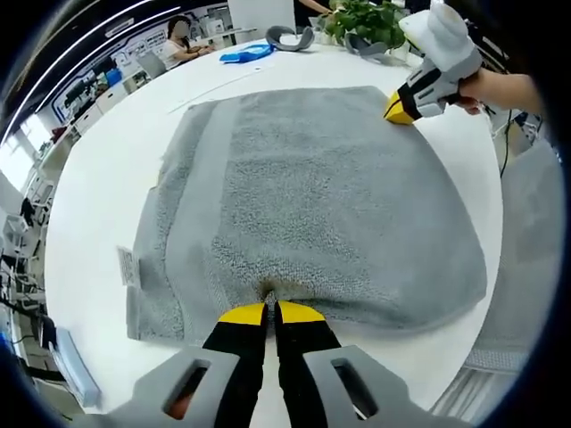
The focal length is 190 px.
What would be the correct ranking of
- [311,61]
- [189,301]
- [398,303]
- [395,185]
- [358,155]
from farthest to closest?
[311,61], [358,155], [395,185], [189,301], [398,303]

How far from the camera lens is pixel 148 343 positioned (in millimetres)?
107

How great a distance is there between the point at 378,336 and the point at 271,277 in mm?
93

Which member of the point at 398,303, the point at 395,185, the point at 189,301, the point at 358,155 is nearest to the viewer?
the point at 398,303

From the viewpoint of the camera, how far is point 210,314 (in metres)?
0.112

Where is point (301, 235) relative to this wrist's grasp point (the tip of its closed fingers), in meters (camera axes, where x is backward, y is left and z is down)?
(-0.006, -0.019, -0.037)

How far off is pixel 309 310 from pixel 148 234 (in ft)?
0.513

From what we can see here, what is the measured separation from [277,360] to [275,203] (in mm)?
117

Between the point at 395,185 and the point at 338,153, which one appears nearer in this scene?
the point at 395,185

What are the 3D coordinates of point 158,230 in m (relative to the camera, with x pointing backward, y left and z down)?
(-0.149, 0.109, 0.013)

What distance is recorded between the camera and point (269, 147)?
6.99 inches

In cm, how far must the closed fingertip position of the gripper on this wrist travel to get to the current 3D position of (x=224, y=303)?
3.5

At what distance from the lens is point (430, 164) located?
0.149 metres

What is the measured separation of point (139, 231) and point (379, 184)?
239 millimetres

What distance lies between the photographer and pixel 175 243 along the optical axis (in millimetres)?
140

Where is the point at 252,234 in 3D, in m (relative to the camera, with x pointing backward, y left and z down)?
(-0.134, 0.018, 0.013)

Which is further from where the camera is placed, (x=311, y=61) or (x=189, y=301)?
(x=311, y=61)

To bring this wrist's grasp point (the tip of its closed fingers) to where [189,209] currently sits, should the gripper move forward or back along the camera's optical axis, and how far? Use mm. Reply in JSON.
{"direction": "forward", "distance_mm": 31}

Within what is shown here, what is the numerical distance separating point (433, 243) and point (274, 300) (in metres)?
0.129

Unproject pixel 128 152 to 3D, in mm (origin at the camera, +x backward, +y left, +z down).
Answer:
(-246, 268, -115)

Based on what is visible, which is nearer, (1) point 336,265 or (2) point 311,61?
(1) point 336,265

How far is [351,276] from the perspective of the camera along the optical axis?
110 millimetres

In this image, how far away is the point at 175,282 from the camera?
0.125m

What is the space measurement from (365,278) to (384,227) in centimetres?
4.5

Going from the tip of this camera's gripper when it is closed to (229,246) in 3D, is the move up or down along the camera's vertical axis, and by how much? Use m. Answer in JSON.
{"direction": "up", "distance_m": 0.029}

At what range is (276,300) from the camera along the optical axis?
0.369ft

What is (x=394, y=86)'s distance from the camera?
300mm
